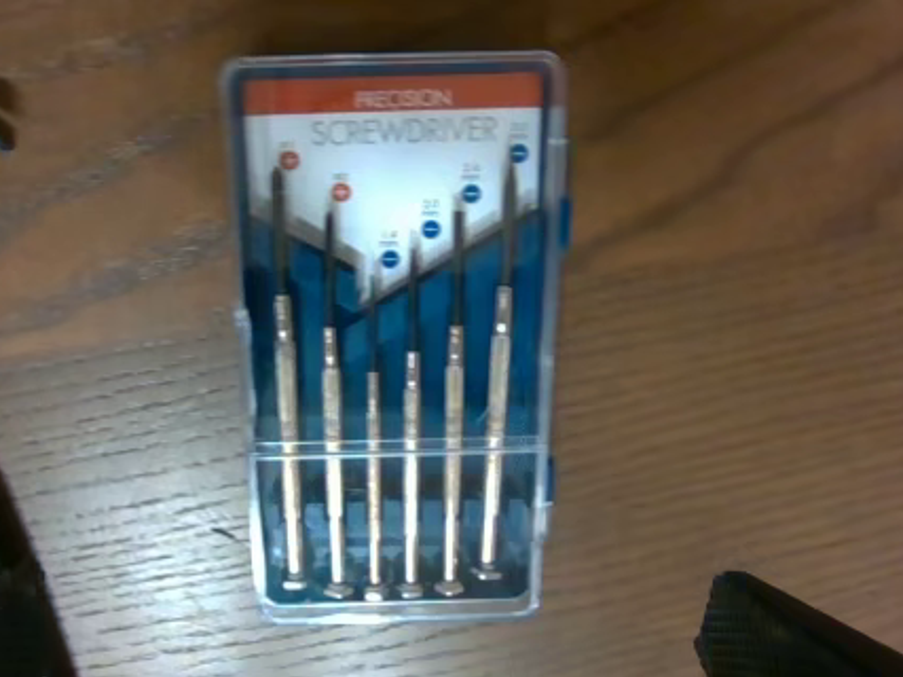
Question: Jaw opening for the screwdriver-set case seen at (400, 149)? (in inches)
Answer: 2.8 inches.

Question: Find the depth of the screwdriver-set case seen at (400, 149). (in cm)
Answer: 15.1 centimeters.

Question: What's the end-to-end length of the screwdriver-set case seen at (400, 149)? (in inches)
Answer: 5.2 inches.

